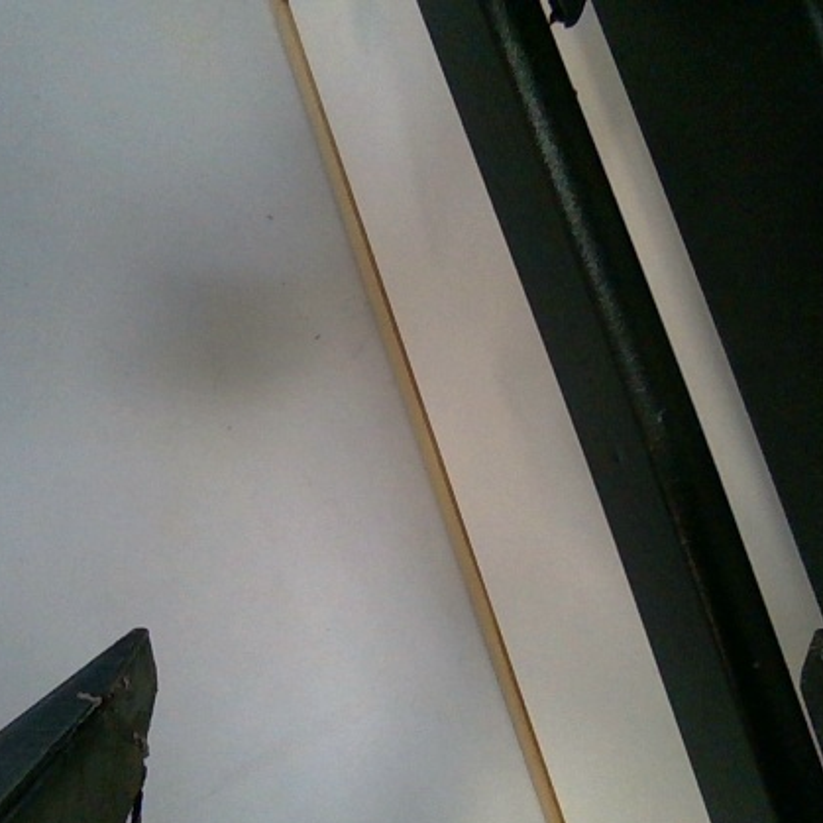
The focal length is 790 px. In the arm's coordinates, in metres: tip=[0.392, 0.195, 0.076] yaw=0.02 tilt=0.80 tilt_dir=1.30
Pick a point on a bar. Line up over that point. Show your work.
Bar: at (617, 492)
Going straight down, the gripper lands at: (289, 662)
Gap right in the image ~ 0.010 m
Gap up in the image ~ 0.018 m
Image right, in the arm's axes = (cos(yaw), sin(yaw)) = (cos(0.02), sin(0.02)) = (1.000, 0.020)
Image up, in the arm's axes = (-sin(yaw), cos(yaw)) = (-0.020, 1.000)
Move = gap right * image right + gap up * image up = 0.010 * (1.000, 0.020) + 0.018 * (-0.020, 1.000) = (0.010, 0.018) m
Goal = tip + move = (0.392, 0.195) + (0.010, 0.018) = (0.402, 0.213) m
Distance to move = sqrt(0.010**2 + 0.018**2) = 0.021 m
Already lined up (within 0.02 m)? 0.021 >= 0.02, so no
